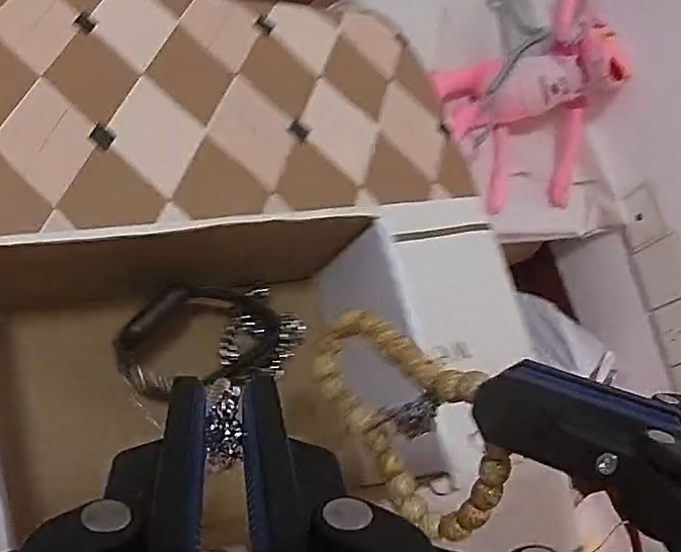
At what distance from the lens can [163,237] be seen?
23.1cm

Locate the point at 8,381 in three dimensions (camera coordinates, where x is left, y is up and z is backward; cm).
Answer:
(14.2, -4.9, -24.0)

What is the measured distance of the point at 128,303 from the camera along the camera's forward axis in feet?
0.915

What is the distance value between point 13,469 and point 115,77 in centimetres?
22.1

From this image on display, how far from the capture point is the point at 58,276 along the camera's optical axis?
231 mm

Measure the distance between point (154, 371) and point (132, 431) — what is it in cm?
3.0

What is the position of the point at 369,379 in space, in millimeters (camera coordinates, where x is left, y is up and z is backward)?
(-15, -50, -298)

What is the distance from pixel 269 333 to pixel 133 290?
0.218 ft

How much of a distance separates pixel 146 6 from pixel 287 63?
0.100 metres

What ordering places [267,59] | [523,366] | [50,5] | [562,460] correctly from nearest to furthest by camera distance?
[562,460], [523,366], [50,5], [267,59]

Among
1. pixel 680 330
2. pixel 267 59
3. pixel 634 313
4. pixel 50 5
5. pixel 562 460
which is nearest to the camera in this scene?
pixel 562 460

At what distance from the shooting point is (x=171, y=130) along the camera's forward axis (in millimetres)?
328

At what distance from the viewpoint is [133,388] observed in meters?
0.267

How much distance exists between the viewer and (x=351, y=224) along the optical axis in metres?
0.281

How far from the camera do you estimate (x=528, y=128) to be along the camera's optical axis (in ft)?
2.935

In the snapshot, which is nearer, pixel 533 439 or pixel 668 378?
pixel 533 439

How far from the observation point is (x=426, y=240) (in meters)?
0.387

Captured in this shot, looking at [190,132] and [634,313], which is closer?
[190,132]

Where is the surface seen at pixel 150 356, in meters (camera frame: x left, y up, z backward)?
(0.087, -0.038, -0.277)

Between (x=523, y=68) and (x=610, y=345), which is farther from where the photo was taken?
(x=610, y=345)

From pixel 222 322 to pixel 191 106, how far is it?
0.425ft

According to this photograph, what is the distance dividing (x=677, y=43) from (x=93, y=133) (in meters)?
0.781

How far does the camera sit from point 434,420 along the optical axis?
0.833 ft
